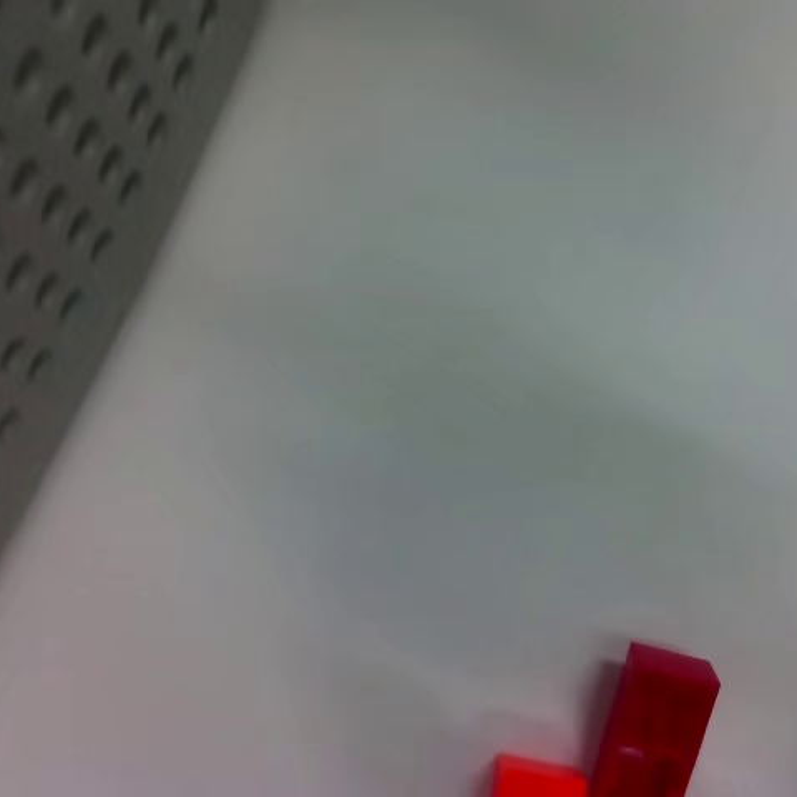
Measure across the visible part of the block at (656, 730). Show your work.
Physical span ~ 1.7 cm
Edge pixels: (608, 716), (702, 744)
Apparent span = sqrt((702 - 608)**2 + (744 - 716)**2) = 98 px
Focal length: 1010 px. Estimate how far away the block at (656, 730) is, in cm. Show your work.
Depth = focal length * physical span / apparent span = 1010 * 1.7 / 98 = 17.5 cm
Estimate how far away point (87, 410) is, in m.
0.19
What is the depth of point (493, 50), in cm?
20.2
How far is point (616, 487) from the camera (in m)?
0.20
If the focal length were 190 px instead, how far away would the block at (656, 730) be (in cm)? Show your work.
Depth = focal length * physical span / apparent span = 190 * 1.7 / 98 = 3.3 cm
